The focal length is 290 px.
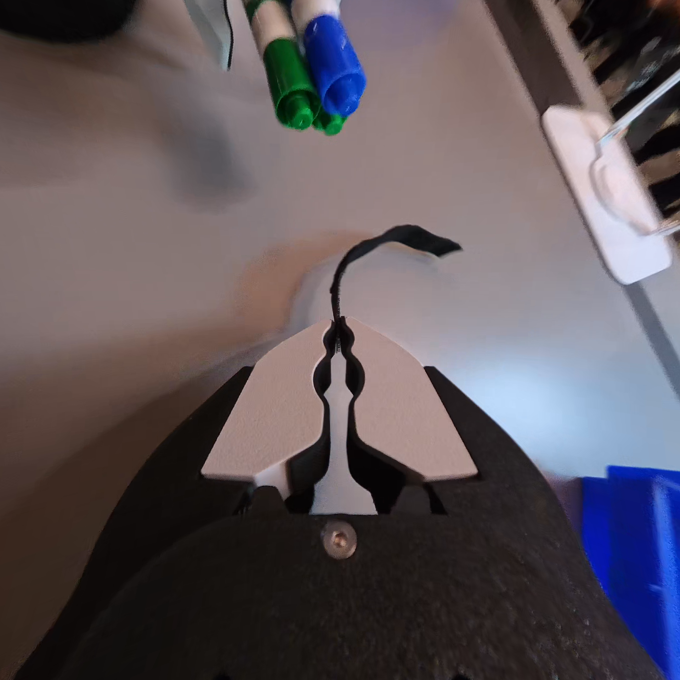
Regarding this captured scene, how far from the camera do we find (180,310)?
14.3 centimetres

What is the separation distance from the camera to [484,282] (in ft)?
0.767

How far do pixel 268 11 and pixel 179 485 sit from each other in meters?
0.161

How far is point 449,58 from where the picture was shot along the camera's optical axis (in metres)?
0.288

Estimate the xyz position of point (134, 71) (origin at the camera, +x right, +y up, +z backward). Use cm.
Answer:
(-11.6, 15.2, -16.1)

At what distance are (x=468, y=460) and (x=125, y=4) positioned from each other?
280 mm

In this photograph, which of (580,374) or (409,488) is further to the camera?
(580,374)

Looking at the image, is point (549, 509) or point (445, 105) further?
point (445, 105)

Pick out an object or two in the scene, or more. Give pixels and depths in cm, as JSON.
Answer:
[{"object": "white holder", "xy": [607, 191], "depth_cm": 33.7}, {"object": "pale tabletop", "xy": [110, 220], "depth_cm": 14.0}, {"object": "blue bin", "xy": [636, 551], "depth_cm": 17.3}, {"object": "thin black strap", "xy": [404, 237], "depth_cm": 20.1}, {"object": "blue cap", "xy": [334, 69], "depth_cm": 10.1}]

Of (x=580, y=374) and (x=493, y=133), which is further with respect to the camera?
(x=493, y=133)

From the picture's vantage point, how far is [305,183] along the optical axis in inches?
7.42

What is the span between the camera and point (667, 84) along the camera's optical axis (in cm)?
29.8

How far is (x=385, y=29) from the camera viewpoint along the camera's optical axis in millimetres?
258

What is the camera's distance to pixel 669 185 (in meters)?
1.495

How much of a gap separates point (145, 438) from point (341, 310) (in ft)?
0.390

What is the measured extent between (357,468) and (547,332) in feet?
0.836

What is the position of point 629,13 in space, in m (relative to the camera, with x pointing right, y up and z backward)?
(1.157, 1.306, -1.141)

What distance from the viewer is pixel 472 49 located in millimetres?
308
